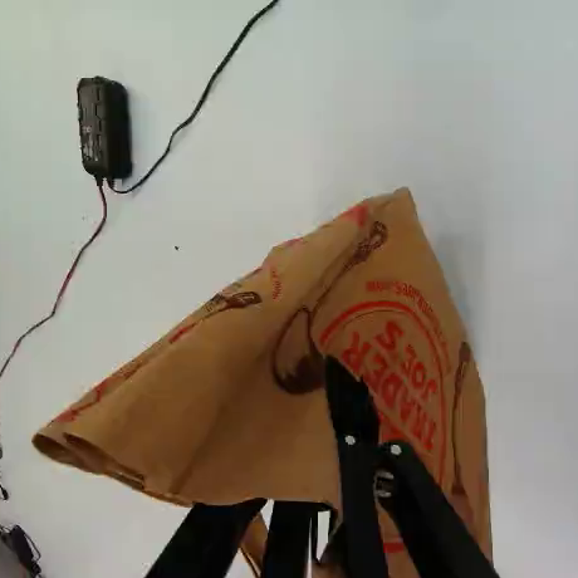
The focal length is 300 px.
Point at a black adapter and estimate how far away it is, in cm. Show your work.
Position in the image: (104, 125)
Edges: (79, 130), (129, 126)
Size in the image = sqrt((129 - 79)^2 + (130 - 126)^2) = 50 px
Actual size: about 9.4 cm
Distance from the camera = focal length * actual size / size in the image = 300 * 9.4 / 50 = 56.4 cm
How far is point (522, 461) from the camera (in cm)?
46.0
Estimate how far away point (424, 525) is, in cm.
9.7
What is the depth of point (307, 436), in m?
0.126
